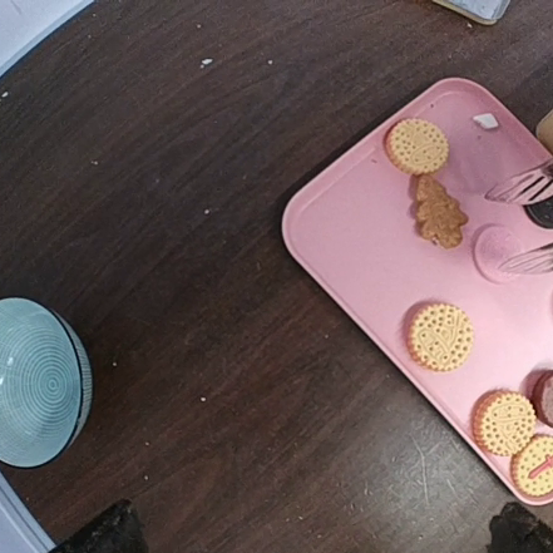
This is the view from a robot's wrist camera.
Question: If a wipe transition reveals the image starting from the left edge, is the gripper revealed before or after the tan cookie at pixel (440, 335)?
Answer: before

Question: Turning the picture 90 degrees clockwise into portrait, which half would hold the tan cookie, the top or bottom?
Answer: bottom

